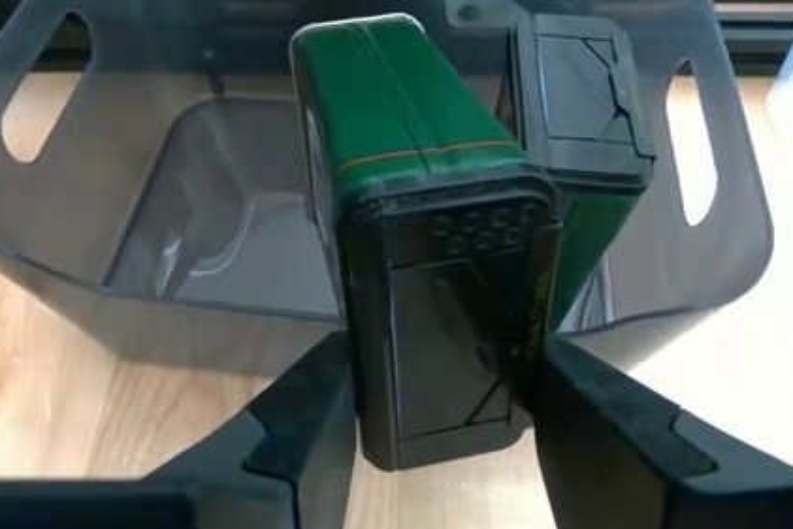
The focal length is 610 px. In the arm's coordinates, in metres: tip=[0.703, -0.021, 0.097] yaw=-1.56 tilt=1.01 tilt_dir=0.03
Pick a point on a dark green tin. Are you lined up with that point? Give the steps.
Dark green tin: pixel (411, 136)
Where the gripper would land if lowered vertically: (444, 355)
Gap right in the image: about -0.005 m
Gap up in the image: about 0.013 m
Image right, in the arm's axes = (cos(yaw), sin(yaw)) = (cos(-1.56), sin(-1.56)) = (0.011, -1.000)
Image up, in the arm's axes = (-sin(yaw), cos(yaw)) = (1.000, 0.011)
Move = gap right * image right + gap up * image up = -0.005 * (0.011, -1.000) + 0.013 * (1.000, 0.011) = (0.013, 0.005) m
Target = tip + move = (0.703, -0.021) + (0.013, 0.005) = (0.716, -0.016) m
Length of the move = sqrt(0.013^2 + 0.005^2) = 0.014 m
Lined up (within 0.02 m)? 0.014 < 0.02, so yes
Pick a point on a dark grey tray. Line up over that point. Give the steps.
Dark grey tray: pixel (27, 268)
Where the gripper would land if lowered vertically: (444, 355)
Gap right in the image: about -0.095 m
Gap up in the image: about 0.032 m
Image right, in the arm's axes = (cos(yaw), sin(yaw)) = (cos(-1.56), sin(-1.56)) = (0.011, -1.000)
Image up, in the arm's axes = (-sin(yaw), cos(yaw)) = (1.000, 0.011)
Move = gap right * image right + gap up * image up = -0.095 * (0.011, -1.000) + 0.032 * (1.000, 0.011) = (0.031, 0.095) m
Target = tip + move = (0.703, -0.021) + (0.031, 0.095) = (0.734, 0.074) m
Length of the move = sqrt(0.031^2 + 0.095^2) = 0.100 m
Lined up to begin with (within 0.02 m)? 0.100 >= 0.02, so no
